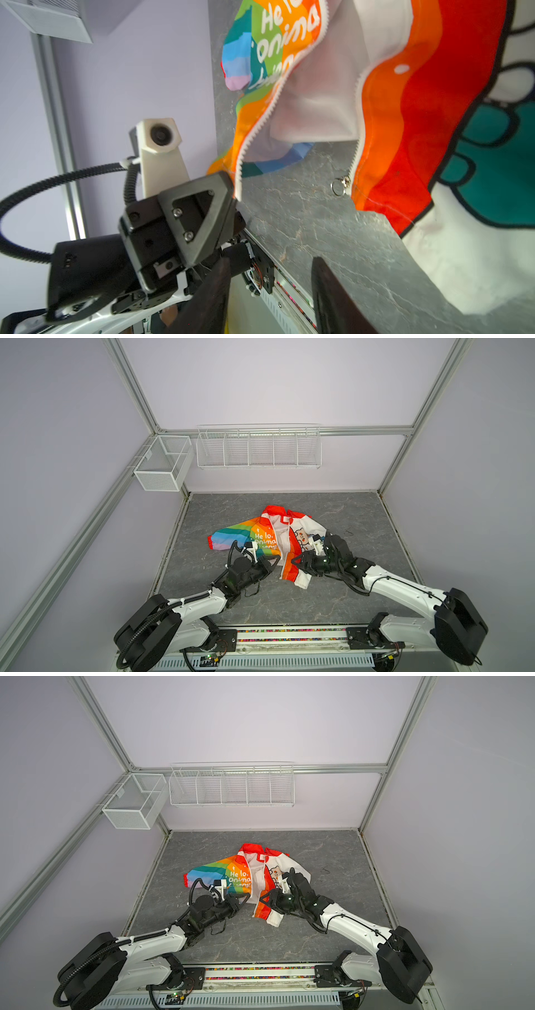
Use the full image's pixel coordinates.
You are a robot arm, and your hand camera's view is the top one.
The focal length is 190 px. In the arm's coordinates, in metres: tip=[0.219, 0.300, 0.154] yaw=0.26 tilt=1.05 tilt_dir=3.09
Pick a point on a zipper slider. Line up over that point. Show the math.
Zipper slider: pixel (343, 184)
Going straight down, the gripper lands at: (393, 208)
Gap right in the image ≈ -0.062 m
Gap up in the image ≈ 0.000 m
Image right, in the arm's axes = (cos(yaw), sin(yaw)) = (cos(0.26), sin(0.26)) = (0.966, 0.257)
Image up, in the arm's axes = (-sin(yaw), cos(yaw)) = (-0.257, 0.966)
Move = gap right × image right + gap up × image up = -0.062 × (0.966, 0.257) + 0.000 × (-0.257, 0.966) = (-0.060, -0.016) m
New position = tip + move = (0.219, 0.300) + (-0.060, -0.016) = (0.159, 0.284) m
Length of the move = √((-0.060)² + (-0.016)²) = 0.062 m
Lined up to begin with (within 0.02 m)? 0.062 ≥ 0.02, so no
